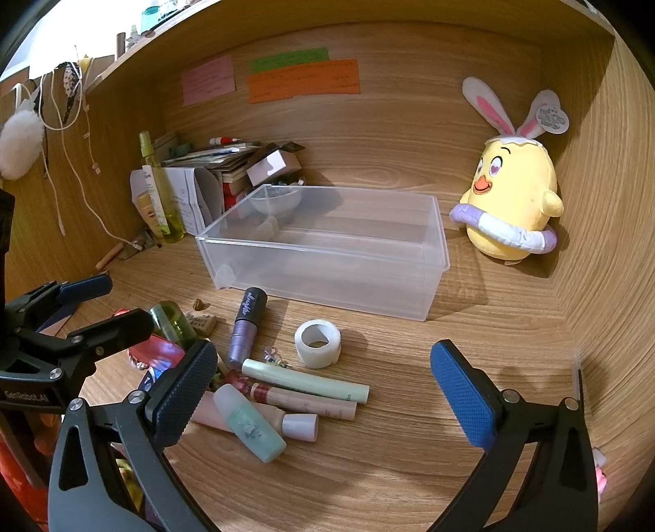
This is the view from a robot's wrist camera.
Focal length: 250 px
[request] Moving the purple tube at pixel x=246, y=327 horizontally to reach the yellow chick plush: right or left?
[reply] right
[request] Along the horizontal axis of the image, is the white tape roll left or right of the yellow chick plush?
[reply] left
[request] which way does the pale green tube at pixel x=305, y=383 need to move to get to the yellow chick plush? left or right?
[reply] right
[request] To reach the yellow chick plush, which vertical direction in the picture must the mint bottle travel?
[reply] up
